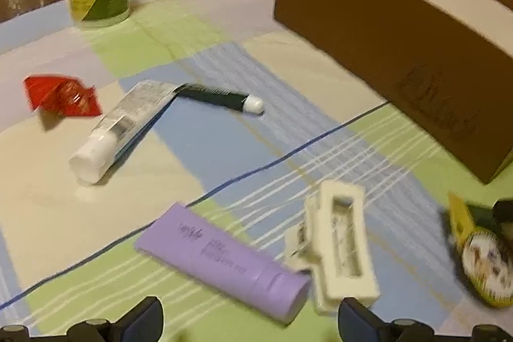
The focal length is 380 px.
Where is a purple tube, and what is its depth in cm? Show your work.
Pixel: (221, 261)
Edges: (212, 287), (238, 239)
Apparent size = sqrt((238 - 212)^2 + (287 - 239)^2) = 55 px
Actual size: about 3.1 cm
Depth = focal length * actual size / apparent size = 380 * 3.1 / 55 = 21.4 cm
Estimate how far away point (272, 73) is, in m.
0.370
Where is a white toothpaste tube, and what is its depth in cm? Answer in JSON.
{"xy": [122, 125], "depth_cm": 27.1}
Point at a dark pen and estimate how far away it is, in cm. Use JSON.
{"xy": [219, 95], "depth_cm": 32.2}
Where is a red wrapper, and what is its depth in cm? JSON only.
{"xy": [61, 95], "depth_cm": 28.7}
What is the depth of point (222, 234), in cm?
22.7
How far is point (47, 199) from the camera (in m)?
0.248
